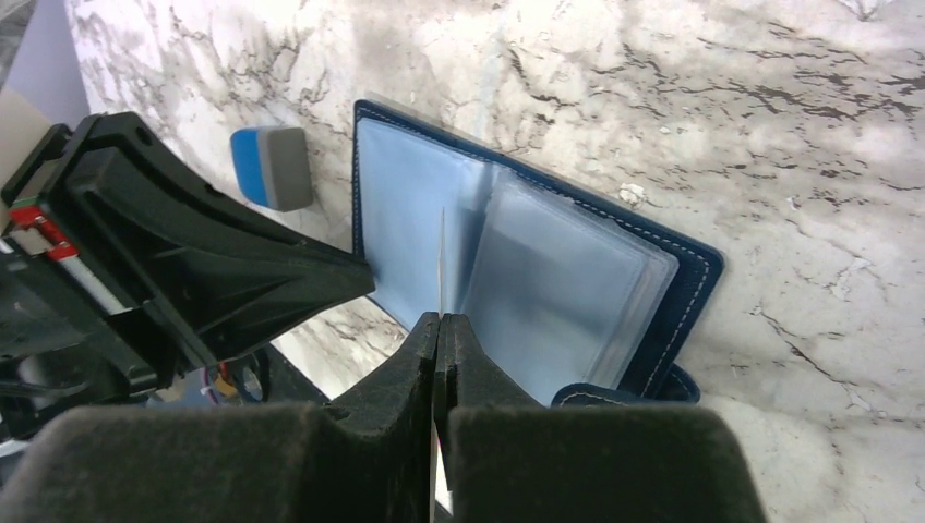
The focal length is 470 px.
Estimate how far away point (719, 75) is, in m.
0.122
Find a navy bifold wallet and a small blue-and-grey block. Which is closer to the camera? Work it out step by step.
Navy bifold wallet: at (492, 244), depth: about 17.3 cm
Small blue-and-grey block: at (267, 147), depth: about 23.9 cm
Depths: 17.3 < 23.9
Closer to the camera: navy bifold wallet
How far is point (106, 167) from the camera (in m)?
0.151
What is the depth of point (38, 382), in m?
0.197
